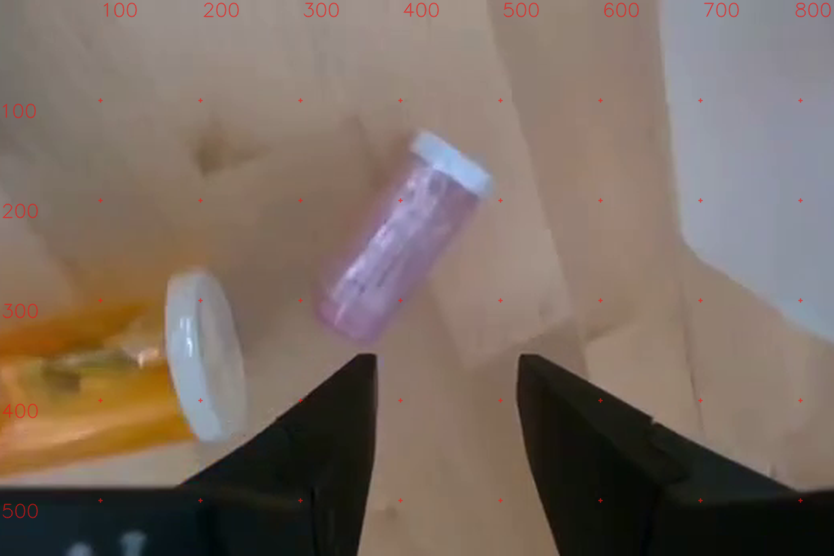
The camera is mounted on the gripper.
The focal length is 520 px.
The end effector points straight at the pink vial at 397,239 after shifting 1.4 centimeters left and 1.6 centimeters up.
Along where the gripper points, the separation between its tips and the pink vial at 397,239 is 4.7 centimeters.
